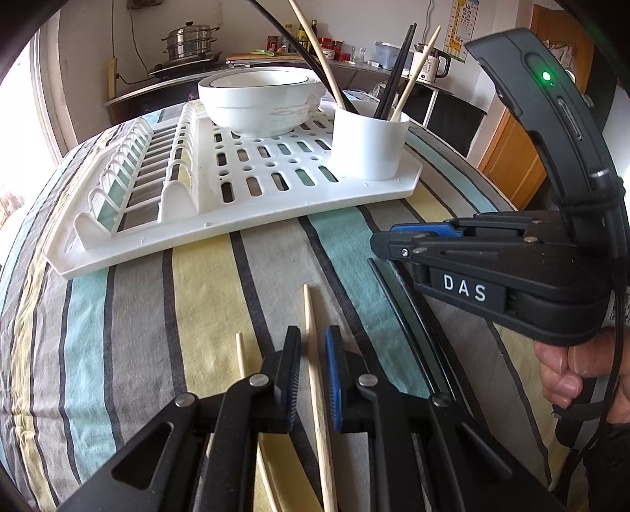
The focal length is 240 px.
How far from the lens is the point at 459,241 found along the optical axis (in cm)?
8.8

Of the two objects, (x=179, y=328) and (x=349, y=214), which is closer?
(x=179, y=328)

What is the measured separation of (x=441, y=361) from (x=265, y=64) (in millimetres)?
1350

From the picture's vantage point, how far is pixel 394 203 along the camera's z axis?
0.675ft

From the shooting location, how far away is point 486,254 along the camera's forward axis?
7.2cm

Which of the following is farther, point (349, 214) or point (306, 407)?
point (349, 214)

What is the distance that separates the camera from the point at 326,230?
0.576ft

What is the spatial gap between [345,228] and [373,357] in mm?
96

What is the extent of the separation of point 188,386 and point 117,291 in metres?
0.087

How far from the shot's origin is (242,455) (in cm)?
4.6

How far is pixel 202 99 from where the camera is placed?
0.192 metres

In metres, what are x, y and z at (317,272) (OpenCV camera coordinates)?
(0.004, 0.001, 0.154)

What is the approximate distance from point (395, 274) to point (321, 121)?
25.2cm

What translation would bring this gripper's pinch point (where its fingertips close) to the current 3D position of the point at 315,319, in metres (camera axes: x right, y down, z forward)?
(0.003, -0.007, 0.004)

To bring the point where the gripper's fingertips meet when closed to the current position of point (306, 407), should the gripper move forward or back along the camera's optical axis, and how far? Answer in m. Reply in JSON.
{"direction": "back", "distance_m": 0.024}

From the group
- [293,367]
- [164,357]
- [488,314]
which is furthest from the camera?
[164,357]

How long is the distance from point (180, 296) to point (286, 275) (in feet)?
0.225

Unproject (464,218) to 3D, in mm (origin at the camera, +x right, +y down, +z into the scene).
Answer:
(98, -33, 131)

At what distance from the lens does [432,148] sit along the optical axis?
312mm

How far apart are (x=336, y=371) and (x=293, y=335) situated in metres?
0.034

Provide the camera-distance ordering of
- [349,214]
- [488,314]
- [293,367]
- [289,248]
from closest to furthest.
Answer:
[488,314] < [293,367] < [289,248] < [349,214]

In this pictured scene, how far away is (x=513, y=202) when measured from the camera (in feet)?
3.675

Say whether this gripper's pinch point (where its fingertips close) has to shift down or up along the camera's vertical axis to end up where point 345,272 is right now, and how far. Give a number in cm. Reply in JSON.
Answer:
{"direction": "up", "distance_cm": 3.3}

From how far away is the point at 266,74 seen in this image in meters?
0.243

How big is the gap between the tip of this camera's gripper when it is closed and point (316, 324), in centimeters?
0.6

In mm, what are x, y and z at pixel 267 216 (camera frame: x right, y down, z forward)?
(-30, -37, 160)

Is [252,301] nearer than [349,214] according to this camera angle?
Yes
